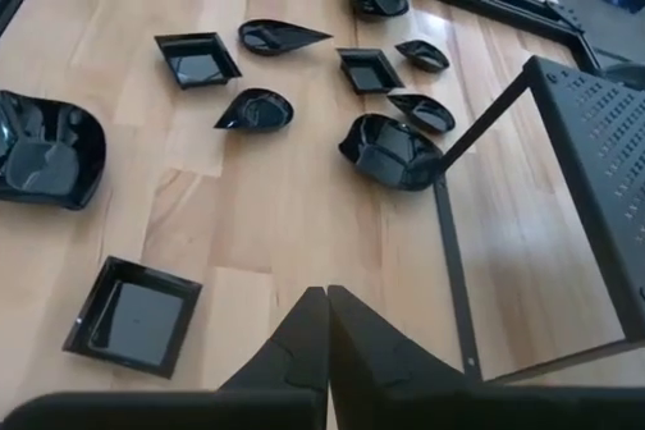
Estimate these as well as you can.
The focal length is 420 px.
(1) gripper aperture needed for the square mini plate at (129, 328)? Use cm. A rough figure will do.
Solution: 6 cm
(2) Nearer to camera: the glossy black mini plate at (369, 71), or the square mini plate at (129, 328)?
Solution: the square mini plate
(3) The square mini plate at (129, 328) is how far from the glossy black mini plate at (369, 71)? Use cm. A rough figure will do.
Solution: 36 cm
